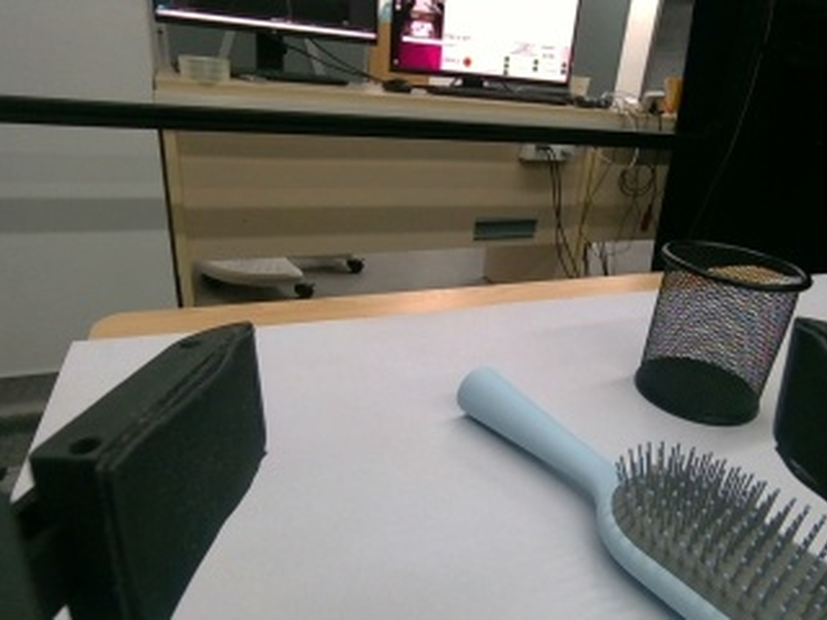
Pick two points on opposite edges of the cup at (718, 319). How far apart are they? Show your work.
True size ≈ 12.4 cm
Endpoints: (686, 418), (742, 249)
Apparent size = √((742 − 686)² + (418 − 249)²) = 178 px
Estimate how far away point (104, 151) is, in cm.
116.5
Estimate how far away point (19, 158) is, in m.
1.105
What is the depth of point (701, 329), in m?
0.342
